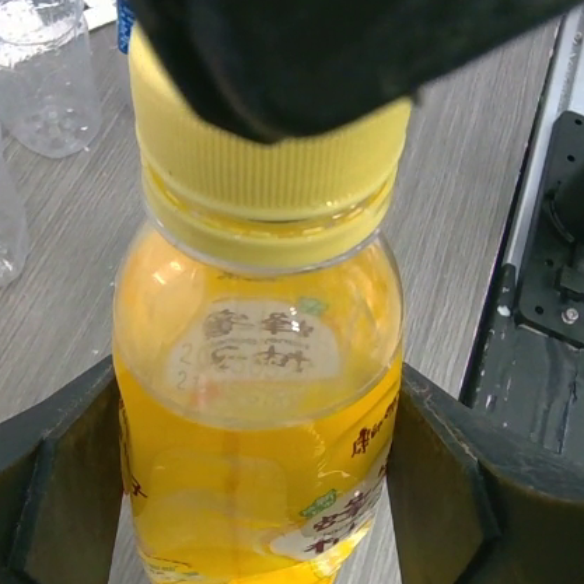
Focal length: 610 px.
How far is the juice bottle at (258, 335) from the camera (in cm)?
10.1
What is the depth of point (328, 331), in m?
0.09
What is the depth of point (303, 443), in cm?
9.9
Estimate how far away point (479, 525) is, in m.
0.08
